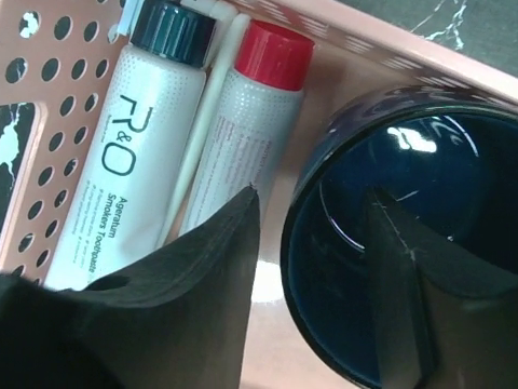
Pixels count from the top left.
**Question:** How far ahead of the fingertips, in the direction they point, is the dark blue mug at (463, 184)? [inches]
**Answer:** 1.1 in

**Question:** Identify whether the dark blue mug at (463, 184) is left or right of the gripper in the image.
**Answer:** right

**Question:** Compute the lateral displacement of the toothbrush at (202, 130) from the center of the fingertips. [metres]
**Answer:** left 0.036 m

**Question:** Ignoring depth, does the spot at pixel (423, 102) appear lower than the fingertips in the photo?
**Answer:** no

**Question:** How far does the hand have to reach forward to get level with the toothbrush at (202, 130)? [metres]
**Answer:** 0.036 m

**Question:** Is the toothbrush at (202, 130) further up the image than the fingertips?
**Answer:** yes

